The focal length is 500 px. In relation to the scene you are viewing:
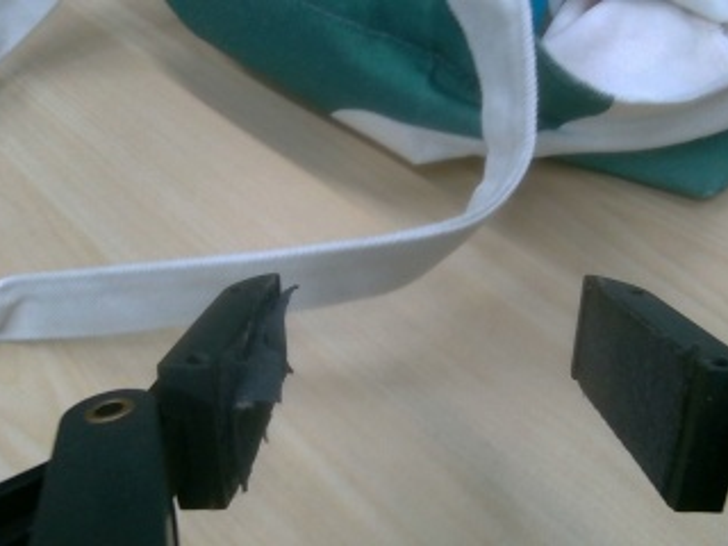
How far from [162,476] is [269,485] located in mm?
100

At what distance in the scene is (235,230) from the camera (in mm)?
195

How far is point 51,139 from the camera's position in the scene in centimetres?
22.6

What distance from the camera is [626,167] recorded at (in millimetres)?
189

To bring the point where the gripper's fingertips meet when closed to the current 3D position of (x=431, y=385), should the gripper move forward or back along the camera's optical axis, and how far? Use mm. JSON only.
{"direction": "forward", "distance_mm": 48}

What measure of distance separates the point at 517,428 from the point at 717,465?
8.6cm

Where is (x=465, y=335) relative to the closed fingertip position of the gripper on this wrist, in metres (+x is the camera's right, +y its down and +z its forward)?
(0.021, 0.013, 0.055)

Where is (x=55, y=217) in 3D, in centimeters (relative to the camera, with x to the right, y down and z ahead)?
(-12.4, -2.3, 20.3)

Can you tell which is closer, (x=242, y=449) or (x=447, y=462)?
(x=242, y=449)

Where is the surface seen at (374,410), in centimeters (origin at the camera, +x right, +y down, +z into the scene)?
(0.3, 4.4, 15.6)

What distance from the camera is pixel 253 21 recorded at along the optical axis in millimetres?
190

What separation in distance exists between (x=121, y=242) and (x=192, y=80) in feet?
0.310

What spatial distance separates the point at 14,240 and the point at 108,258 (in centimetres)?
4.1

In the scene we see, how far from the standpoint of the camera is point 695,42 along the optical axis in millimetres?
197

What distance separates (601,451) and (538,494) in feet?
0.079

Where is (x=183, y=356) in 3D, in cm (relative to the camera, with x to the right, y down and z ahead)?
(-2.6, 1.2, 7.1)

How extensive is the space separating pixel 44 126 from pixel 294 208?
0.130 meters

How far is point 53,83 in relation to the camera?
9.70 inches

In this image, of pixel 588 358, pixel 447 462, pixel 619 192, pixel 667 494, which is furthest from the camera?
pixel 619 192

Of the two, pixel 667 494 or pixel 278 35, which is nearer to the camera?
pixel 667 494

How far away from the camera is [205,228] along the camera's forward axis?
0.196 metres

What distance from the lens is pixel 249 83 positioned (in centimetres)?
23.9

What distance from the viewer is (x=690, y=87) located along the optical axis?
19.0 centimetres

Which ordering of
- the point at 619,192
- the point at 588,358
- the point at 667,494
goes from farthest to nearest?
the point at 619,192 → the point at 588,358 → the point at 667,494

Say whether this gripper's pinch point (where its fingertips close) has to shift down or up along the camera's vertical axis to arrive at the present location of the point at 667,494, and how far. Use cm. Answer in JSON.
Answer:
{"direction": "down", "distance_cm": 2.5}

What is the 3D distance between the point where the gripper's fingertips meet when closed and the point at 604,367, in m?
0.039
